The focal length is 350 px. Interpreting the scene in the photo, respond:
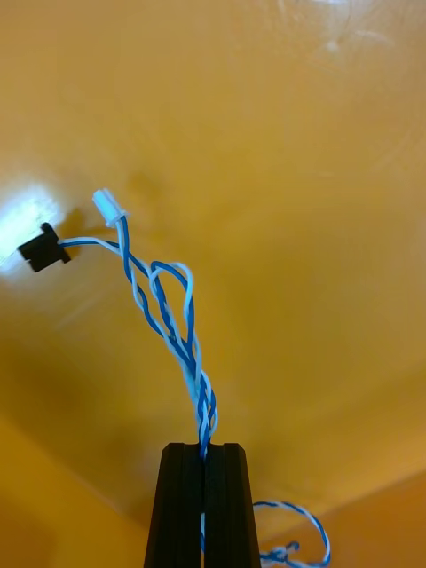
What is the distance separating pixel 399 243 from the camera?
0.102 meters

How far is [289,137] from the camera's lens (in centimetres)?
9.1

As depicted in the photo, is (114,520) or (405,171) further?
(114,520)

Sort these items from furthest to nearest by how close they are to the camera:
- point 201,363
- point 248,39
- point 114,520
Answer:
point 114,520
point 201,363
point 248,39

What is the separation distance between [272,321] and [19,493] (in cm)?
10.7

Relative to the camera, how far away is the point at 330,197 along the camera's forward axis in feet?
0.318

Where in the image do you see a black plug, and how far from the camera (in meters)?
(42, 248), 0.098 meters

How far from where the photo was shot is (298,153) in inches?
3.65

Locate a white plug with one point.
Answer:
[108, 205]

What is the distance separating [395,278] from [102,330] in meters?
0.094

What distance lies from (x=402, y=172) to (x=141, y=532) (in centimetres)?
17.4

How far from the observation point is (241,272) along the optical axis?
107 millimetres

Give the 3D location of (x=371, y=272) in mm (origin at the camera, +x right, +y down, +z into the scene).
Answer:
(50, -4, 106)

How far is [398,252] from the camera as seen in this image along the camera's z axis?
103 millimetres

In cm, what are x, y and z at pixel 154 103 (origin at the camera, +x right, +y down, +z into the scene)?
(-1.3, -4.6, 8.8)

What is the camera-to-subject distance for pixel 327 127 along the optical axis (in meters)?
0.090

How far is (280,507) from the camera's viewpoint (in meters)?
0.150

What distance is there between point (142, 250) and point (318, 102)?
0.202 feet

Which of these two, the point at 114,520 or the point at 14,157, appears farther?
the point at 114,520
